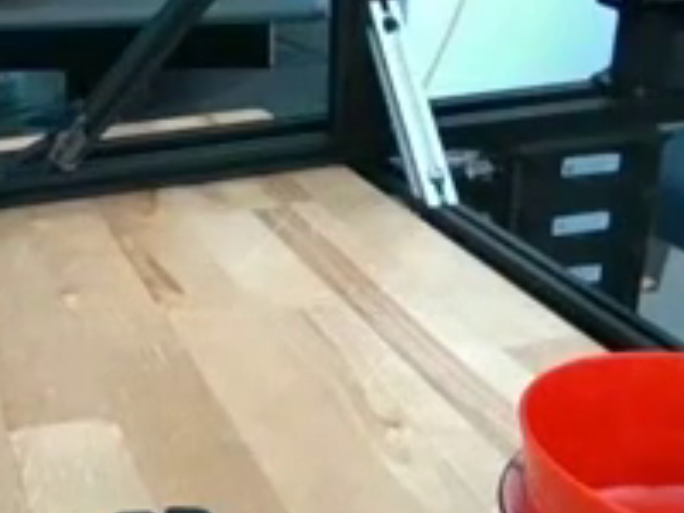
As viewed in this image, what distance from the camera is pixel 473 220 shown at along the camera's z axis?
0.723 m

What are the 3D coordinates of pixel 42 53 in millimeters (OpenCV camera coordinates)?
(-295, -203, 1084)

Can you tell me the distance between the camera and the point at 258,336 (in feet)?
1.823

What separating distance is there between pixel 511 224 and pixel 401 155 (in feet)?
0.508

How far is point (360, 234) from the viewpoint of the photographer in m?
0.699

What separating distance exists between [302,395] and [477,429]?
0.076 metres

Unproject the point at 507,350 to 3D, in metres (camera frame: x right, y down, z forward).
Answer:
(0.074, 0.046, 0.554)

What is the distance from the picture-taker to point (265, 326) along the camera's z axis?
1.867 feet

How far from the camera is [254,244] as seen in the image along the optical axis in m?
0.677

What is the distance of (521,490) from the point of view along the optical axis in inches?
12.95

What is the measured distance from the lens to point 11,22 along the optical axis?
108.3cm

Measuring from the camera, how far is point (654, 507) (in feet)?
1.198

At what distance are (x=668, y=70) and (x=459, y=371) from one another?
0.474 m

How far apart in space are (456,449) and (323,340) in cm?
11.2

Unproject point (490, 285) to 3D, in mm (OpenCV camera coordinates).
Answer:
(74, 17, 627)

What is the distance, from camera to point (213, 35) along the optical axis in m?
1.073
